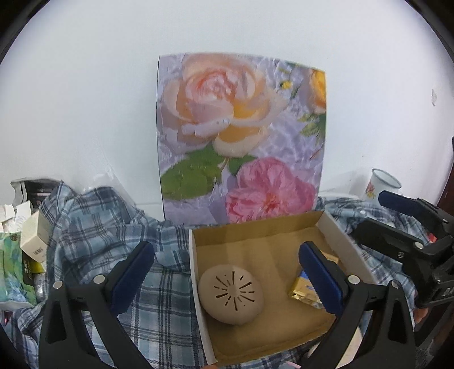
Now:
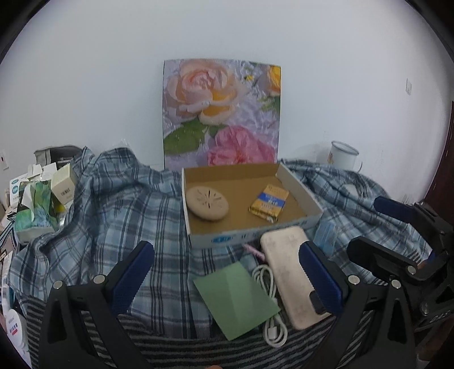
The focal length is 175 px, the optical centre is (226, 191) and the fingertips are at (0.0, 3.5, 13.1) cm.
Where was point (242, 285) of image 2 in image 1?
out of view
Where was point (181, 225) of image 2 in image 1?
[194, 326]
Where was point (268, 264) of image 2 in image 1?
out of view
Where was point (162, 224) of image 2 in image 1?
[166, 320]
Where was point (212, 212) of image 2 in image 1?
[240, 314]
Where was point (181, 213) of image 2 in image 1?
[191, 302]
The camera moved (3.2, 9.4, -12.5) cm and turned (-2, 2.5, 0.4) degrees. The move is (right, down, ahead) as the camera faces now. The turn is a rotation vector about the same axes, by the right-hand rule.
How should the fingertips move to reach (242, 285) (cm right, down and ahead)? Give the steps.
Same point in image 1: out of view, so can't triangulate
Depth ≈ 19.3 cm
Right of the camera ≈ 2.0 cm
Down from the camera ≈ 11.6 cm
Offset = (right, down, depth) − fingertips = (2.0, 11.6, 19.3) − (0.0, 3.5, 13.1) = (2.0, 8.1, 6.2) cm
If I closed now, would that point be between the fingertips? no
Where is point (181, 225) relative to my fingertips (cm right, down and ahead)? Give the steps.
Same point in image 1: (194, 326)
Lens distortion: too large to triangulate
Depth ≈ 29.3 cm
Right of the camera ≈ -7.8 cm
Down from the camera ≈ 5.8 cm
Offset = (right, down, depth) − fingertips = (-7.8, 5.8, 29.3) − (0.0, 3.5, 13.1) = (-7.8, 2.3, 16.2) cm
If I closed now, would that point be between the fingertips? no
